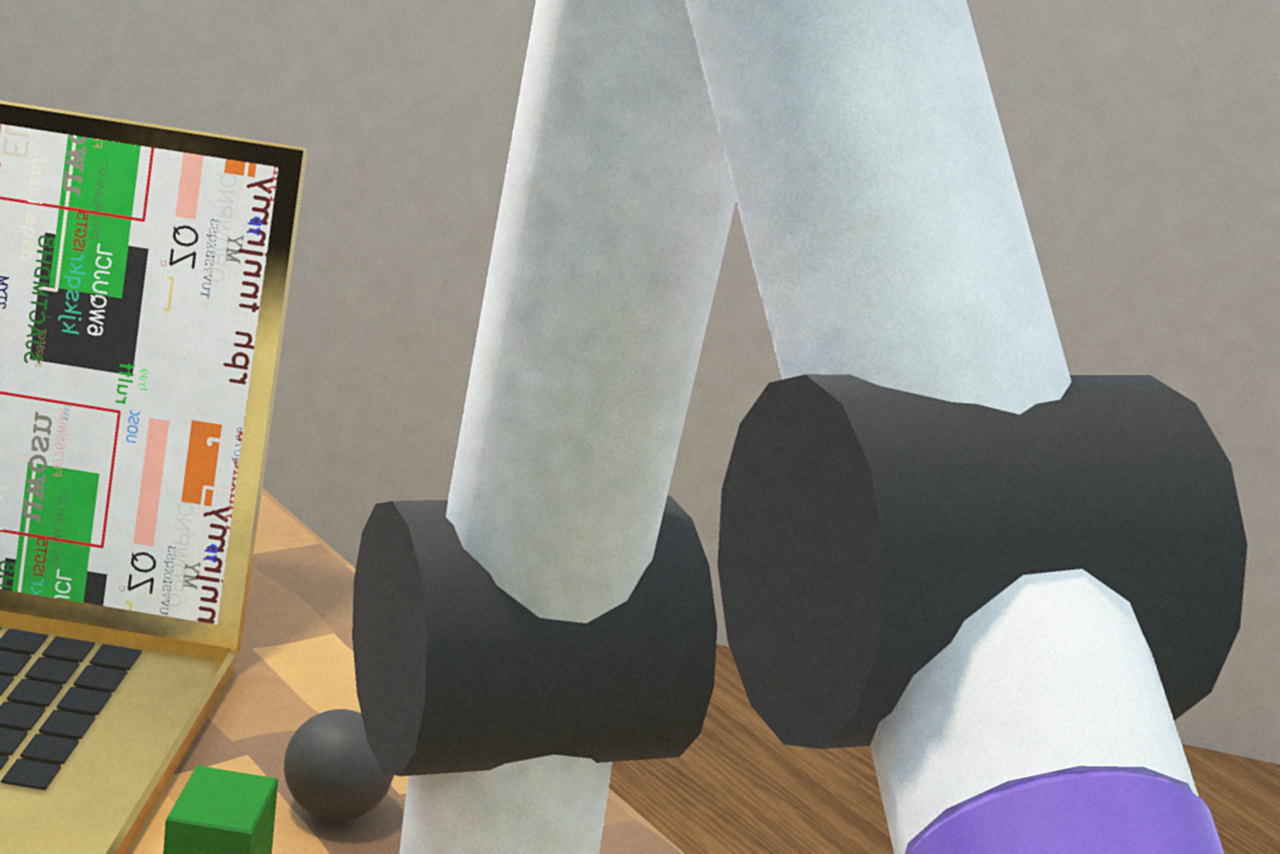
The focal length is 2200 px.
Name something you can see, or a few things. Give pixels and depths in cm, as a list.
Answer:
- ball [334, 767]: 77.2 cm

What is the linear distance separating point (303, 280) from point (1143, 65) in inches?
45.26

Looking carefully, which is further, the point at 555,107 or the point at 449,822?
the point at 449,822

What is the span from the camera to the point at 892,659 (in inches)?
16.94

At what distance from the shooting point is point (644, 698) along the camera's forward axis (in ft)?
2.025

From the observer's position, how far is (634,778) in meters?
2.676

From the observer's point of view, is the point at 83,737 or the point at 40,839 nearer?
the point at 40,839

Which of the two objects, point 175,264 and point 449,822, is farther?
point 175,264

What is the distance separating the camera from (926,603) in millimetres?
429

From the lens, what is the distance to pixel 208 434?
87.2cm

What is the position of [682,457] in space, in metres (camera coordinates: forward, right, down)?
(2.980, 0.058, 0.041)

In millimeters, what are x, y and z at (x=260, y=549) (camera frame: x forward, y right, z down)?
(1002, -173, 56)

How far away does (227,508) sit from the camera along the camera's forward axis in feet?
2.871

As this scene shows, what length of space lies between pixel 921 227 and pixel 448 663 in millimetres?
204

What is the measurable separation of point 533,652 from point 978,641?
197mm

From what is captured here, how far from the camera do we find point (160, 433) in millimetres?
873

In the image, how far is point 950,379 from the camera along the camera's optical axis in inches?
17.79

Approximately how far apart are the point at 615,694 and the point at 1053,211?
225.0 cm
